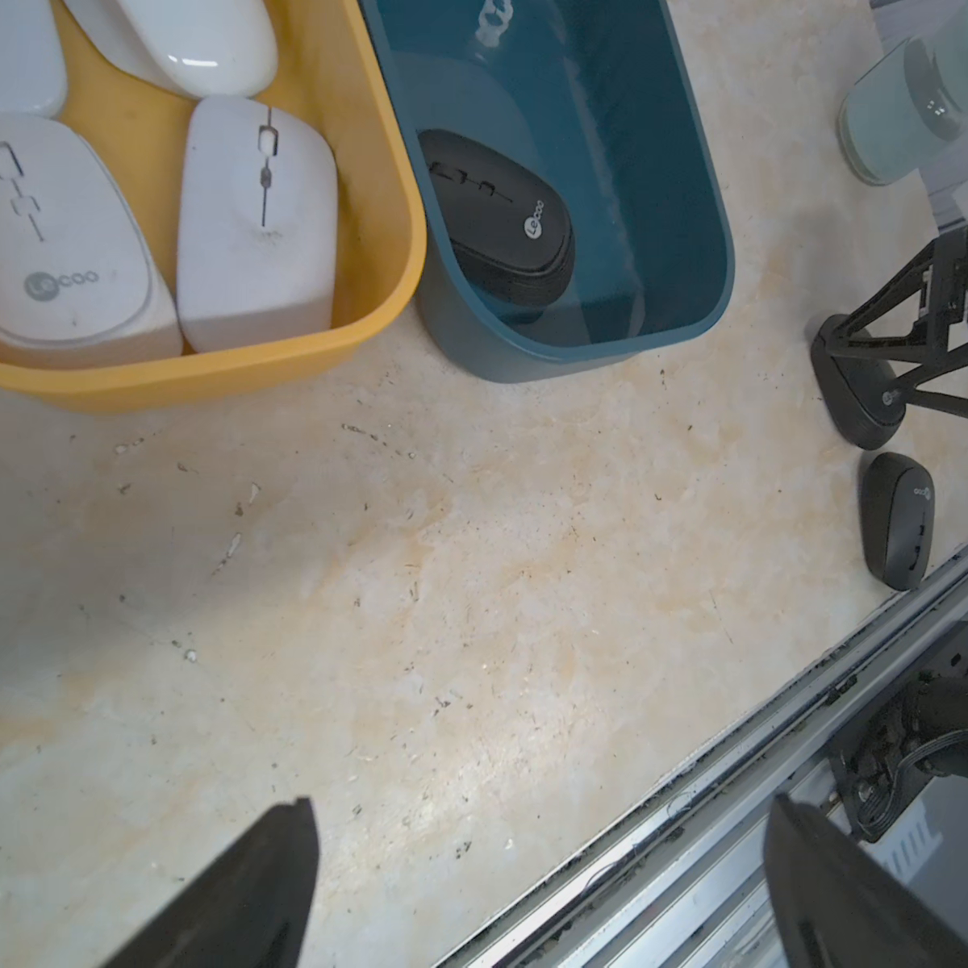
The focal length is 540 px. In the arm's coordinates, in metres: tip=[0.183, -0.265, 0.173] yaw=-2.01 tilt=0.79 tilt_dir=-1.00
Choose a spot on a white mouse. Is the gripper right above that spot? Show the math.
White mouse: at (36, 244)
Where the gripper would land: (350, 692)
Offset right in the picture ≈ -0.113 m
Offset up in the picture ≈ 0.144 m
Picture right, in the arm's axes = (cos(yaw), sin(yaw)) = (cos(-2.01), sin(-2.01)) = (-0.425, -0.905)
Picture up, in the arm's axes = (-sin(yaw), cos(yaw)) = (0.905, -0.425)
Move = offset right × picture right + offset up × picture up = -0.113 × (-0.425, -0.905) + 0.144 × (0.905, -0.425) = (0.178, 0.041) m
Goal = tip + move = (0.183, -0.265) + (0.178, 0.041) = (0.361, -0.224) m
Length of the move = √(0.178² + 0.041²) = 0.183 m
Lined up (within 0.02 m)? 0.183 ≥ 0.02, so no
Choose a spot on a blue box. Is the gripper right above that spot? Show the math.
Blue box: at (552, 78)
Where the gripper would land: (350, 692)
Offset right in the picture ≈ 0.096 m
Offset up in the picture ≈ 0.322 m
Picture right, in the arm's axes = (cos(yaw), sin(yaw)) = (cos(-2.01), sin(-2.01)) = (-0.425, -0.905)
Picture up, in the arm's axes = (-sin(yaw), cos(yaw)) = (0.905, -0.425)
Move = offset right × picture right + offset up × picture up = 0.096 × (-0.425, -0.905) + 0.322 × (0.905, -0.425) = (0.251, -0.224) m
Goal = tip + move = (0.183, -0.265) + (0.251, -0.224) = (0.434, -0.489) m
Length of the move = √(0.251² + (-0.224)²) = 0.336 m
Lined up (within 0.02 m)? 0.336 ≥ 0.02, so no
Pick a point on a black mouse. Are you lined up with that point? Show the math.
Black mouse: at (897, 481)
Where the gripper would land: (350, 692)
Offset right in the picture ≈ 0.380 m
Offset up in the picture ≈ 0.119 m
Picture right, in the arm's axes = (cos(yaw), sin(yaw)) = (cos(-2.01), sin(-2.01)) = (-0.425, -0.905)
Picture up, in the arm's axes = (-sin(yaw), cos(yaw)) = (0.905, -0.425)
Move = offset right × picture right + offset up × picture up = 0.380 × (-0.425, -0.905) + 0.119 × (0.905, -0.425) = (-0.054, -0.394) m
Goal = tip + move = (0.183, -0.265) + (-0.054, -0.394) = (0.129, -0.659) m
Length of the move = √((-0.054)² + (-0.394)²) = 0.398 m
Lined up (within 0.02 m)? 0.398 ≥ 0.02, so no
